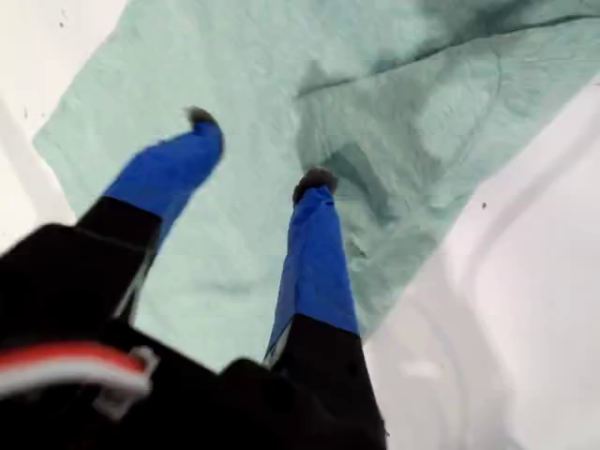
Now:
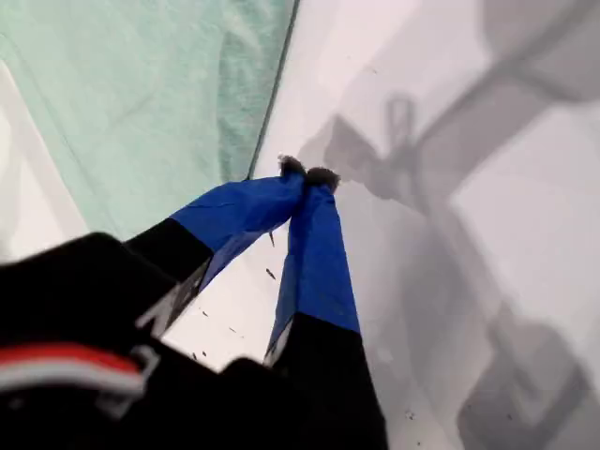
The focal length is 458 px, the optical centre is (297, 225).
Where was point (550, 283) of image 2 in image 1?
out of view
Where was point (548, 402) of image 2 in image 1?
out of view
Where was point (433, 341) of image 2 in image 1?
out of view
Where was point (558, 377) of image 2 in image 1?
out of view
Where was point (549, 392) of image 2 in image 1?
out of view
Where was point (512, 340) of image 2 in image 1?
out of view
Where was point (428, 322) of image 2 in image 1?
out of view
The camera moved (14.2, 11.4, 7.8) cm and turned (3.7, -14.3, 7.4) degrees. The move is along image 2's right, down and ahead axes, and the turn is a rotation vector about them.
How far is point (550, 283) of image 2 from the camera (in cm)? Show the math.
Same point in image 1: out of view, so can't triangulate
Estimated depth ≈ 15.3 cm
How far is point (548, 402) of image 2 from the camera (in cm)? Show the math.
Same point in image 1: out of view, so can't triangulate
Estimated depth ≈ 16.7 cm
